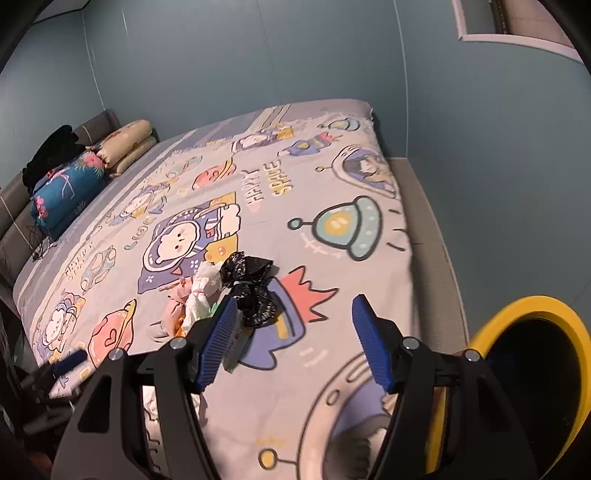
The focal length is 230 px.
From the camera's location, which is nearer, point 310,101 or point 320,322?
point 320,322

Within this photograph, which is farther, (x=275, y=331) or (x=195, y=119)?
(x=195, y=119)

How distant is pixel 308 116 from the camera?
38.10 inches

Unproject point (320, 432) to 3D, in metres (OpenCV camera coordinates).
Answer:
(0.026, 0.199, 0.170)

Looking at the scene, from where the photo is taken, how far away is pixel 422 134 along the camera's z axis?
103.6 cm

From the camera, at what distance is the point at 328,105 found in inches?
43.72

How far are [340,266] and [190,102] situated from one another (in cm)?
181.1

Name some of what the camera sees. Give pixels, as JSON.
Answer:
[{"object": "yellow-rimmed bin", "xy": [531, 373]}]

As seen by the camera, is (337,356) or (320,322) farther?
(320,322)

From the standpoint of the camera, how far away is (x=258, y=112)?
1.35 metres

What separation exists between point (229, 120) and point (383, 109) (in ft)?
3.49

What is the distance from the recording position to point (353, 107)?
1048 mm

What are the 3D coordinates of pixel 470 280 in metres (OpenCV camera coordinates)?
(0.607, 0.144, 0.609)

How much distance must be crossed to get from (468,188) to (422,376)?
2.703 ft

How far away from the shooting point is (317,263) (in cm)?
34.0

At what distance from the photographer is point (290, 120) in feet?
3.16

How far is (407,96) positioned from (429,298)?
4.150ft

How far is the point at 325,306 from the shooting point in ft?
0.94
